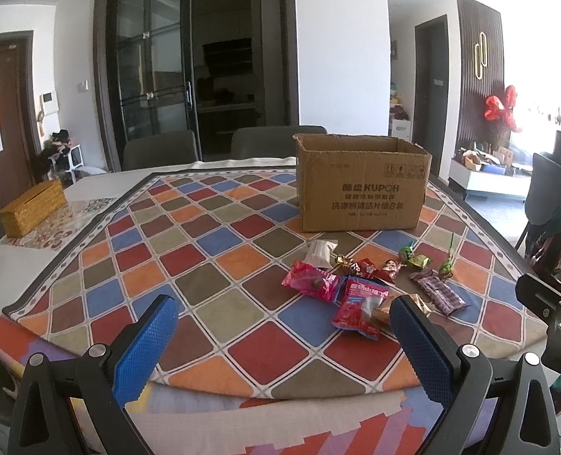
1. State how much farther from the camera point <125, 266> is than point <242, 421>.
Roughly 8.1 inches farther from the camera.
2. What's the depth to point <441, 110>?
Looks like 99.9 inches.
3. Tell me the depth offset from point <310, 135> to point <99, 150>.
I'd say 45.7 inches.
4. i need the depth for point <222, 297>
The camera is 13.0 inches from point <222, 297>.
